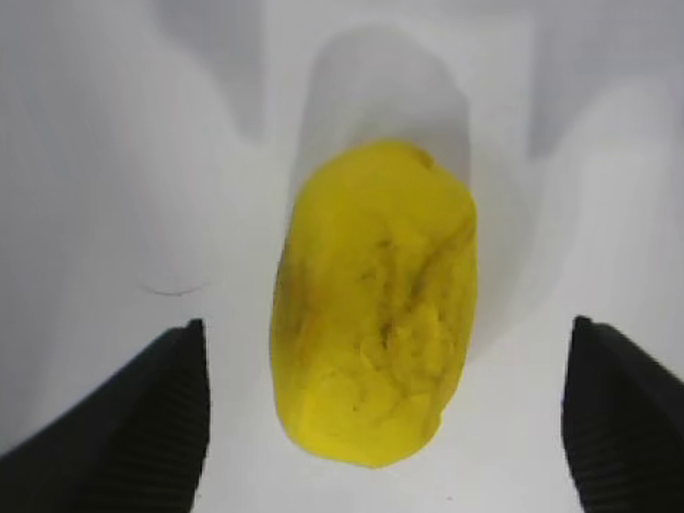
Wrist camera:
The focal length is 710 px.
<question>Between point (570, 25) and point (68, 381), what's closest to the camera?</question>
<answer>point (570, 25)</answer>
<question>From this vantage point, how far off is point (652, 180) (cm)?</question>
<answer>16.4cm</answer>
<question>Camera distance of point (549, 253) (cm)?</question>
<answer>17.1cm</answer>
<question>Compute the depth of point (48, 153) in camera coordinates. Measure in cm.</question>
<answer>18.7cm</answer>
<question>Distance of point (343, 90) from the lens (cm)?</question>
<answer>17.2cm</answer>
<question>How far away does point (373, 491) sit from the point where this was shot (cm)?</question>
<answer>19.2cm</answer>
